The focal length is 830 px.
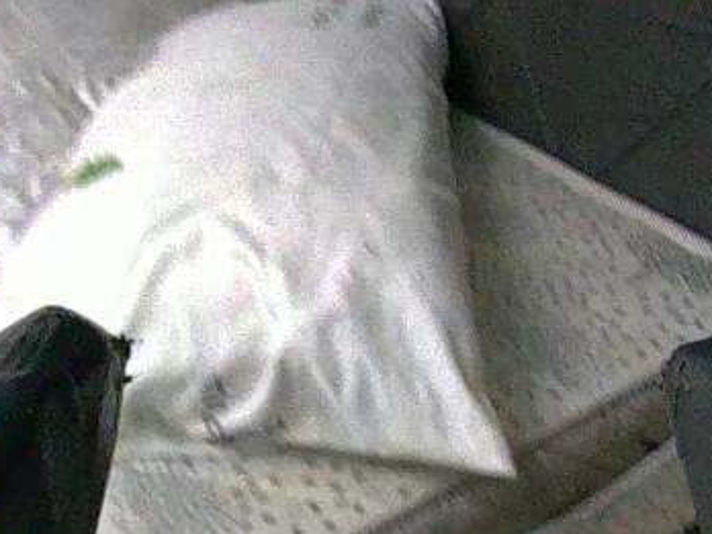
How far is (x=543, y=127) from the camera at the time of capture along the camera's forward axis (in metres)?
0.819

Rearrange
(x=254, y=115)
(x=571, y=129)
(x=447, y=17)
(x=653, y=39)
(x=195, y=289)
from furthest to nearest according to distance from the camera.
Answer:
1. (x=447, y=17)
2. (x=571, y=129)
3. (x=653, y=39)
4. (x=254, y=115)
5. (x=195, y=289)

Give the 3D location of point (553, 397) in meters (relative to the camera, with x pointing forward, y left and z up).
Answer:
(0.588, -0.138, -0.092)

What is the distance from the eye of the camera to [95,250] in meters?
0.514

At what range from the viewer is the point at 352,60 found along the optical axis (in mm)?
715

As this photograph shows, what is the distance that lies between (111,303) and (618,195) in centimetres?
47.6

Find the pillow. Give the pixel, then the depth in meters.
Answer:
(275, 246), 0.503 meters

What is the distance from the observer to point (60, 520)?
79 mm

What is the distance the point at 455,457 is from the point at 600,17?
0.435m

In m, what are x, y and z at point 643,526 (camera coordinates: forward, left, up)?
(0.622, -0.214, -0.194)

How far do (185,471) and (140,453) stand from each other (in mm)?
31

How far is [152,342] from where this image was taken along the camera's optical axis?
48.3 cm

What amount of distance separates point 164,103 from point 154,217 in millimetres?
142

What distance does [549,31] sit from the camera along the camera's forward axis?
77.3 cm

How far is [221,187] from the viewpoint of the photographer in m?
0.541

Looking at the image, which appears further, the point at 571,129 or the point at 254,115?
the point at 571,129

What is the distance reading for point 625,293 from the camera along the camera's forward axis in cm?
67.2

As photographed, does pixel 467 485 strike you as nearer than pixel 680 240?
Yes
